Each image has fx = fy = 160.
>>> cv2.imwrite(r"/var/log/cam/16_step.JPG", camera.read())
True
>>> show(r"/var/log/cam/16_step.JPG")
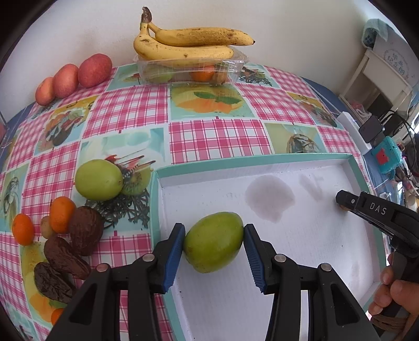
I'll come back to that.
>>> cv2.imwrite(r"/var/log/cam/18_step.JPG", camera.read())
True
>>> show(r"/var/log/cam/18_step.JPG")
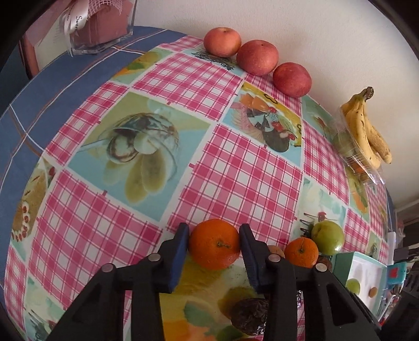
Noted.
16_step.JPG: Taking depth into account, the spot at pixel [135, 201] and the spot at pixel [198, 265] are 8.6 cm apart.
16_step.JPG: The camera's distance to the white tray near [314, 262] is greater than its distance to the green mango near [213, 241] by 3.6 cm.
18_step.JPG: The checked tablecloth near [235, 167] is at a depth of 15.9 cm.
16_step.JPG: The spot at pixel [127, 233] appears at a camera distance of 12.6 cm.
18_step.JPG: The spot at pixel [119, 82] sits 15.6 cm from the camera.
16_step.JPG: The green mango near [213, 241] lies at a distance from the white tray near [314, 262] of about 12.6 cm.
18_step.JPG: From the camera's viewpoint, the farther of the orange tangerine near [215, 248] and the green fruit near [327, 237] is the green fruit.
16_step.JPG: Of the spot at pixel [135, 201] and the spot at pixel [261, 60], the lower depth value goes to the spot at pixel [135, 201].
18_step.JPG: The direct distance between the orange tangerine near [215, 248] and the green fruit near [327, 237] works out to 12.7 cm.
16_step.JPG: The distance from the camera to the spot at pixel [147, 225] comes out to 13.3 cm.
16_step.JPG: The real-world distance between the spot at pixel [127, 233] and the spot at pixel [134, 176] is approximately 5.8 cm.
